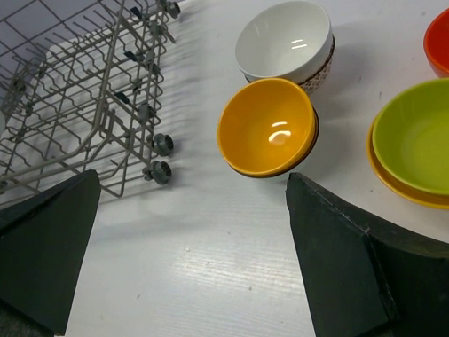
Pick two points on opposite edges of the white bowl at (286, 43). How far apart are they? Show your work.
Real size ≈ 11.8 cm
Opposite edges: (237, 42), (332, 42)
Size in pixels = 332 − 237 = 95 px
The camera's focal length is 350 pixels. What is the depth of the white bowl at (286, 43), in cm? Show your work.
Depth = focal length × real size / size in pixels = 350 × 11.8 / 95 = 43.5 cm
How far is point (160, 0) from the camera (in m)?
0.681
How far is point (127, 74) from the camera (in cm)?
69.4
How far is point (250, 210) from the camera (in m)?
0.414
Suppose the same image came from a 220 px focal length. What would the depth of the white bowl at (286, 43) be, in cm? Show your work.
Depth = focal length × real size / size in pixels = 220 × 11.8 / 95 = 27.3 cm
